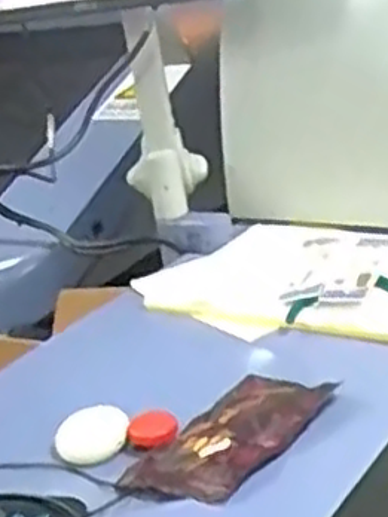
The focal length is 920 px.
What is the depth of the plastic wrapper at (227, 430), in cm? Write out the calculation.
Endpoints: (116, 486), (338, 385)
Real size: about 17.8 cm
Size in the image = sqrt((338 - 116)^2 + (486 - 385)^2) = 244 px
Depth = focal length * real size / size in the image = 920 * 17.8 / 244 = 67.1 cm
